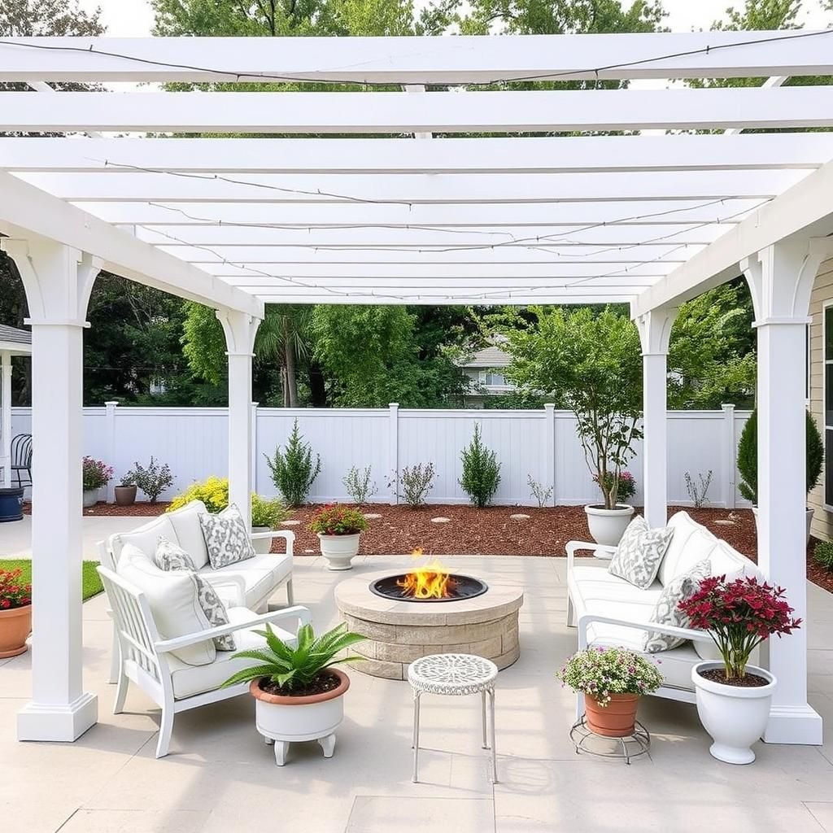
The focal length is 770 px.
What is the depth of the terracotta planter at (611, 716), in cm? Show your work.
Endpoints: (584, 714), (637, 714)
True size ≈ 27.3 cm
Apparent size = 637 - 584 = 53 px
Depth = focal length · true size / apparent size = 770 · 27.3 / 53 = 396.6 cm
